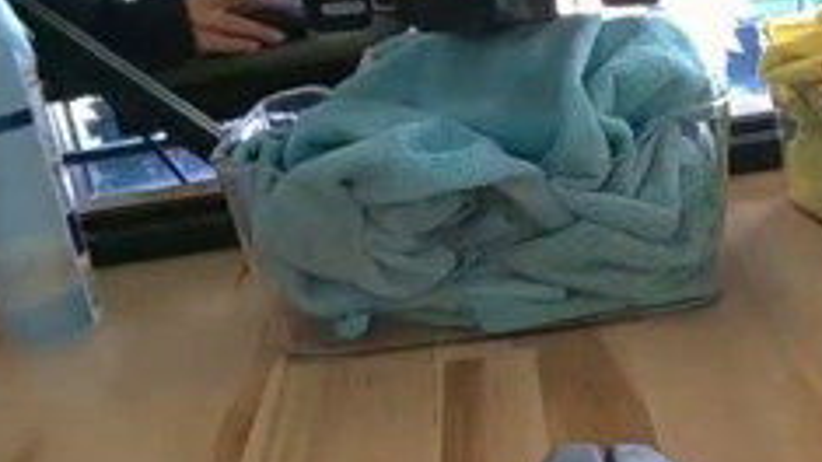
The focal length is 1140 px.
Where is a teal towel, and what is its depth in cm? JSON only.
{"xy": [480, 194], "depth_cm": 53.9}
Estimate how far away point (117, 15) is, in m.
0.742
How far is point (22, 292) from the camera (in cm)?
62.6
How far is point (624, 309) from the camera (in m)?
0.566
